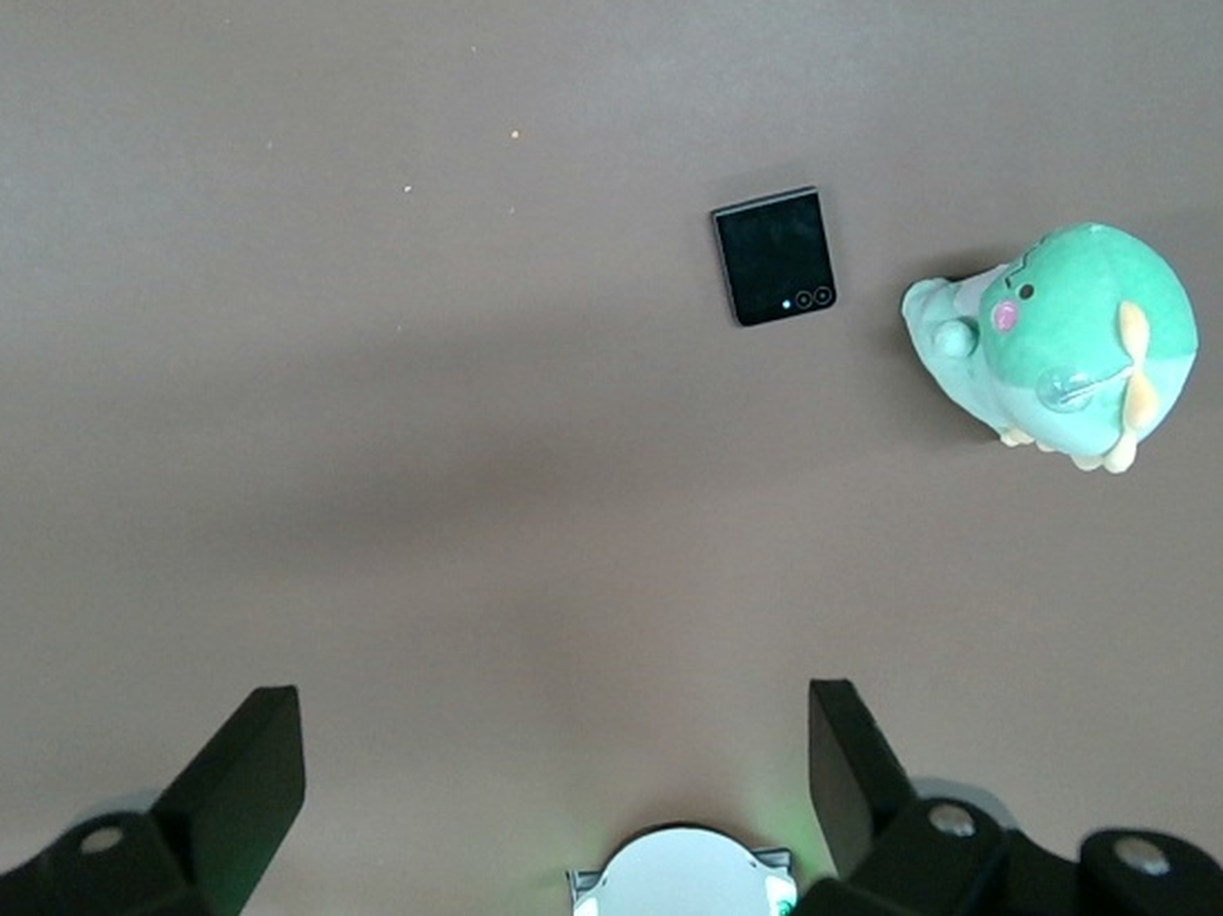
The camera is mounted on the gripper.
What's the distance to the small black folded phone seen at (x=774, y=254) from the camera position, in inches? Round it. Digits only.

23

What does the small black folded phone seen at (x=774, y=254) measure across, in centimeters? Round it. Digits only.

7

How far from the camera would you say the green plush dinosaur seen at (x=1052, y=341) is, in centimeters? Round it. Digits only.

44

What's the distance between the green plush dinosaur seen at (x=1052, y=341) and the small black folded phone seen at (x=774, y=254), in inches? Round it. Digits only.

8

